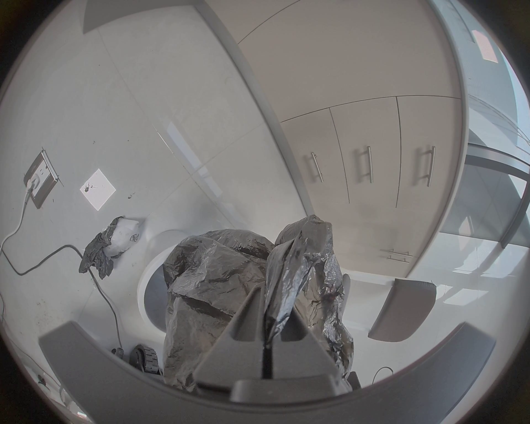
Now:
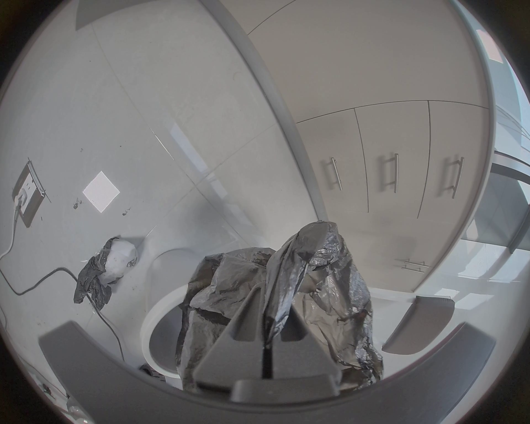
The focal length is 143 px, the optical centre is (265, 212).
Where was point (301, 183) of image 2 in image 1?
[287, 178]
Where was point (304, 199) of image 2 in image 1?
[291, 192]
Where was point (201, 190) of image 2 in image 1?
[195, 180]
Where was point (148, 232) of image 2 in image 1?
[149, 213]
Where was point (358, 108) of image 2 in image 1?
[332, 107]
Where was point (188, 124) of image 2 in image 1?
[185, 123]
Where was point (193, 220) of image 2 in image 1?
[188, 205]
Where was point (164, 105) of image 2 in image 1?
[165, 107]
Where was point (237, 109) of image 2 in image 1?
[228, 110]
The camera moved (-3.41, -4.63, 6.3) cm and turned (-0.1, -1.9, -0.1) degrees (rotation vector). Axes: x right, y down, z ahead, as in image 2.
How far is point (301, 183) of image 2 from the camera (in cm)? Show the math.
In image 1: (287, 178)
Lens distortion: small
Corrected for the turn = (287, 178) rotated by (0.1, 1.9, 0.1) degrees = (292, 178)
Parallax in x = 292 − 301 = -9 px, too small to triangulate
Depth ≈ 74.0 cm
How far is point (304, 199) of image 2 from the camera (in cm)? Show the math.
In image 1: (291, 192)
Lens distortion: small
Corrected for the turn = (291, 192) rotated by (0.1, 1.9, 0.1) degrees = (296, 192)
Parallax in x = 296 − 304 = -8 px, too small to triangulate
Depth ≈ 78.2 cm
